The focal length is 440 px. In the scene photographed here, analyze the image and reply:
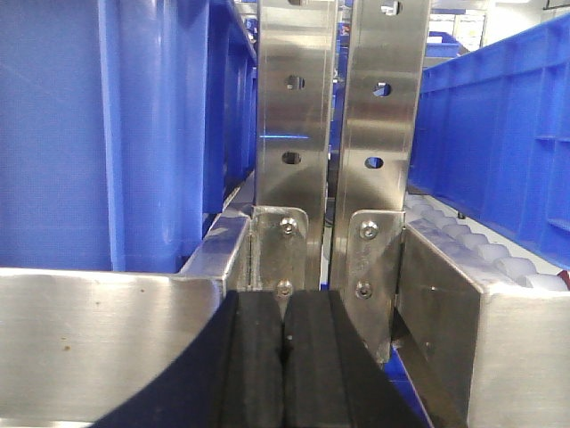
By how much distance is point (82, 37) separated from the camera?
0.650ft

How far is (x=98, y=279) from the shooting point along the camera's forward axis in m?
0.191

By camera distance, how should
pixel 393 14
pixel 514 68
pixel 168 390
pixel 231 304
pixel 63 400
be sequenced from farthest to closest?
pixel 514 68 > pixel 393 14 > pixel 63 400 > pixel 231 304 > pixel 168 390

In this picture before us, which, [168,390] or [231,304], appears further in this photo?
[231,304]

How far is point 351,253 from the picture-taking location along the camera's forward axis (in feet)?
1.022

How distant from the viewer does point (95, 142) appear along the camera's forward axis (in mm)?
210

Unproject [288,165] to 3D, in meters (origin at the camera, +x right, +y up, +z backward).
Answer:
(0.009, 0.020, -0.299)

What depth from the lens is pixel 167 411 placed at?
2.57 inches

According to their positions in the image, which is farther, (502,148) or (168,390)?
(502,148)

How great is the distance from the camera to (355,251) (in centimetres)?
31.0

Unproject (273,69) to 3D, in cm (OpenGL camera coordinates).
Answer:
(0.0, 7.9, -27.9)

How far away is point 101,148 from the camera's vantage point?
210mm

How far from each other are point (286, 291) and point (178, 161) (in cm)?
14.3

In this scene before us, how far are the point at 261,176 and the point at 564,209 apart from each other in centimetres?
19.7

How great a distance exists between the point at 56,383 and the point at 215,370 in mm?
151

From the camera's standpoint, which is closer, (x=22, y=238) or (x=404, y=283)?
(x=22, y=238)

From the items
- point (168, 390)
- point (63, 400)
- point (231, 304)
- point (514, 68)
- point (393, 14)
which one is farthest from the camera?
point (514, 68)

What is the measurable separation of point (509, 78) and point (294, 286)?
0.775ft

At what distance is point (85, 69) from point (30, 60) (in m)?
0.024

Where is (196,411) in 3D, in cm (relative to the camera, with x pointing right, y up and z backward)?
(-1.1, -3.2, -6.5)

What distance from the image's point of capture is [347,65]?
27.8 cm

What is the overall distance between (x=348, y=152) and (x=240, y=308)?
212mm

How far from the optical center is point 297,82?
283mm
